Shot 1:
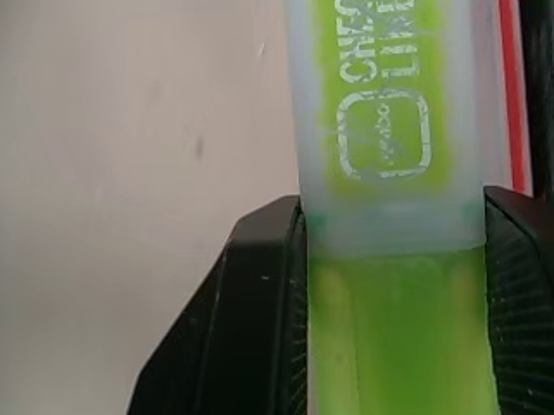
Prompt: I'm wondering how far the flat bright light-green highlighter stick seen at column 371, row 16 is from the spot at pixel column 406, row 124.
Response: Approximately 14 mm

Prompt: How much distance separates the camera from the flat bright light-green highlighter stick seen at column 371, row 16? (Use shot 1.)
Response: Approximately 83 mm

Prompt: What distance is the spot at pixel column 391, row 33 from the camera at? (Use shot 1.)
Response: Approximately 83 mm

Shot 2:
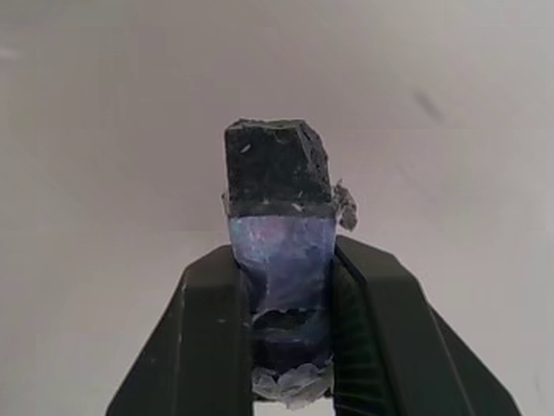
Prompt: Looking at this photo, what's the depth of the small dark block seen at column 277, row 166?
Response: Approximately 87 mm

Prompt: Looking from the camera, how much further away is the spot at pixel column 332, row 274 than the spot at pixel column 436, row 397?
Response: Approximately 21 mm

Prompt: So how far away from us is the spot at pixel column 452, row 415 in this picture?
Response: Approximately 63 mm

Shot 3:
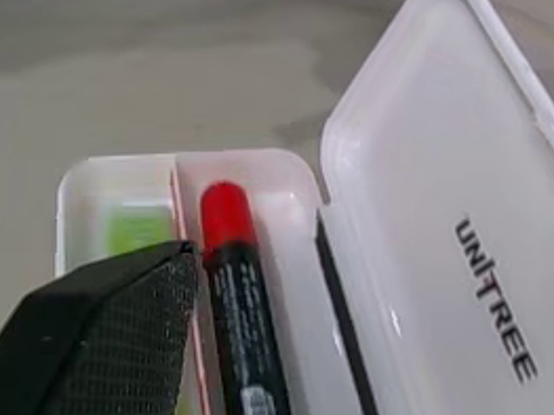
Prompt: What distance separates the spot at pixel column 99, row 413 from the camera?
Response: Approximately 76 mm

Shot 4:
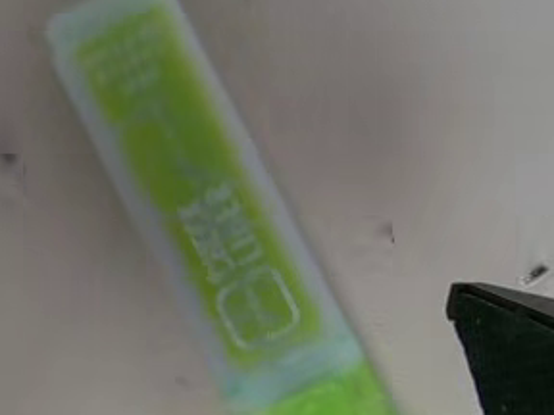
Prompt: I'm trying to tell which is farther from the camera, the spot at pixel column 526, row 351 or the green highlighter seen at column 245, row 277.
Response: The green highlighter seen at column 245, row 277

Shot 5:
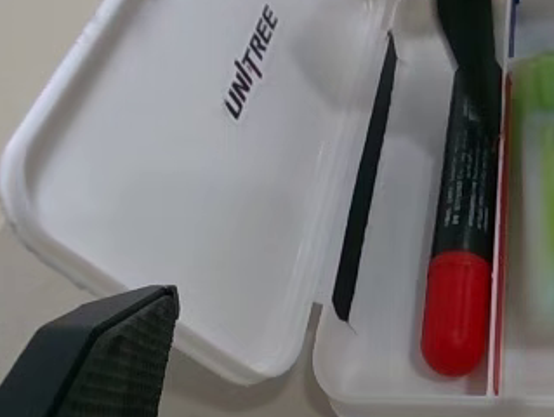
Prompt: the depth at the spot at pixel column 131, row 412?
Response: Approximately 85 mm

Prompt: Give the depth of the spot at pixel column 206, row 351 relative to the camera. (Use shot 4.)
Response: Approximately 135 mm

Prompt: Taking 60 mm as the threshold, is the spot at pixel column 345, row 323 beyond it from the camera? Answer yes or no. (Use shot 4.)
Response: Yes

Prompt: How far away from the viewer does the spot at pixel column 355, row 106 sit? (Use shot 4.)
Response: Approximately 143 mm

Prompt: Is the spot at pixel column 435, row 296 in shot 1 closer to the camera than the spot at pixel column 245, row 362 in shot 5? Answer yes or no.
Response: Yes

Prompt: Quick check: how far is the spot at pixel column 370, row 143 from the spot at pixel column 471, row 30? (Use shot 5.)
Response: Approximately 55 mm

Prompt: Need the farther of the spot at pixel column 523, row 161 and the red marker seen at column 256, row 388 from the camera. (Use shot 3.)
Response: The red marker seen at column 256, row 388

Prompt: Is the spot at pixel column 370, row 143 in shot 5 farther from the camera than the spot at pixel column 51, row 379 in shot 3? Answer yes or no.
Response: Yes

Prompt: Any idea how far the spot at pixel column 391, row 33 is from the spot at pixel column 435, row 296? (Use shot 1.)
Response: Approximately 35 mm

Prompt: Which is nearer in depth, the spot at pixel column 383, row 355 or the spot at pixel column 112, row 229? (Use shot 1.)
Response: The spot at pixel column 383, row 355

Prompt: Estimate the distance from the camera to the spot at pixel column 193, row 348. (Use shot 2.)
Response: Approximately 67 mm

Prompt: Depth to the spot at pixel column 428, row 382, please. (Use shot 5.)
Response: Approximately 169 mm

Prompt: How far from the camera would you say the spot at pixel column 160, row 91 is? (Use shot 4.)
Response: Approximately 138 mm

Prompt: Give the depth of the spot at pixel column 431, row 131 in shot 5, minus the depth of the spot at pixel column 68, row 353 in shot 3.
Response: 159 mm

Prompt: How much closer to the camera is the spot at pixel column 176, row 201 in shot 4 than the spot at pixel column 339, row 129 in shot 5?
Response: 96 mm

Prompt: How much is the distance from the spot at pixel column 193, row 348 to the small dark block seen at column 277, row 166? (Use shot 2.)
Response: Approximately 30 mm

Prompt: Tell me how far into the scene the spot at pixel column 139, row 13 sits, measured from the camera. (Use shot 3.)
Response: Approximately 374 mm

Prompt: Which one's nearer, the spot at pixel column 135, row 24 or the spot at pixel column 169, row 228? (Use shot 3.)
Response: The spot at pixel column 169, row 228

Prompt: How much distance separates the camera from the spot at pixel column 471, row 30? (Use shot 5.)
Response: Approximately 188 mm

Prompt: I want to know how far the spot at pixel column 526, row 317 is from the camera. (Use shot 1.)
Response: Approximately 72 mm

